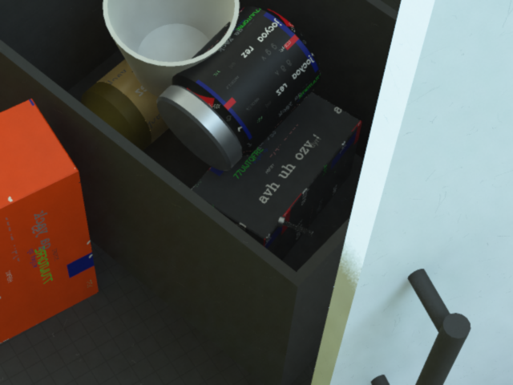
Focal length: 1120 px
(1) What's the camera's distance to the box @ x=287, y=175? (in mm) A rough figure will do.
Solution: Estimated at 780 millimetres.
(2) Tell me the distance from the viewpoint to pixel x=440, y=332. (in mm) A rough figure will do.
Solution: 442 millimetres, roughly.
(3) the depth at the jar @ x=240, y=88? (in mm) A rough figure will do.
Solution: Maybe 730 millimetres.
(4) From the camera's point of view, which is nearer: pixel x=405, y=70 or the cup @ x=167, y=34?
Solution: Pixel x=405, y=70 is the nearer one.
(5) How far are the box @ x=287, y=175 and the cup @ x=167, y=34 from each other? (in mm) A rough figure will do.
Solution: My estimate is 147 millimetres.
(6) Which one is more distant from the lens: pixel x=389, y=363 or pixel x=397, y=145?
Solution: Looks like pixel x=389, y=363.
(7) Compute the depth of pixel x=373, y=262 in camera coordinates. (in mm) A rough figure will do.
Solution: Maybe 430 millimetres.
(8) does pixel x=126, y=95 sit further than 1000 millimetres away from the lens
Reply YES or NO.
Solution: NO.
